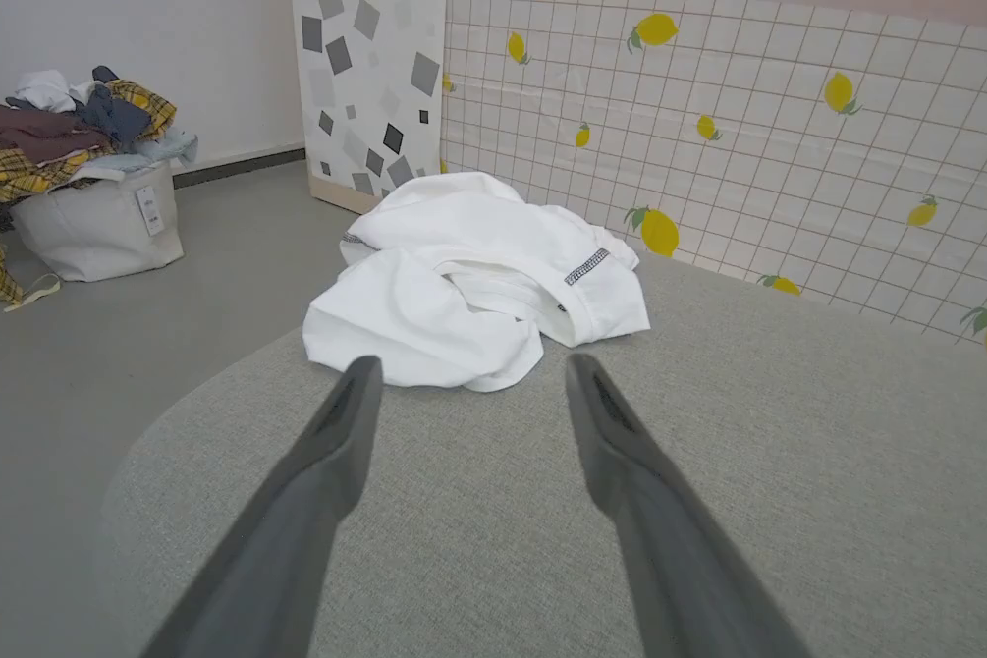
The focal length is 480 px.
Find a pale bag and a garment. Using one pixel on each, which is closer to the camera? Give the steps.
Pale bag: pixel (97, 229), depth ≈ 107.3 cm
Garment: pixel (481, 271), depth ≈ 35.6 cm
Comparison: 35.6 < 107.3
Closer to the camera: garment
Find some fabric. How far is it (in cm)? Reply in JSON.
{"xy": [878, 453], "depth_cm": 27.6}
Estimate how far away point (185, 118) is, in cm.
157.2
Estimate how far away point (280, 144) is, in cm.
187.7
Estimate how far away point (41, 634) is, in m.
0.53
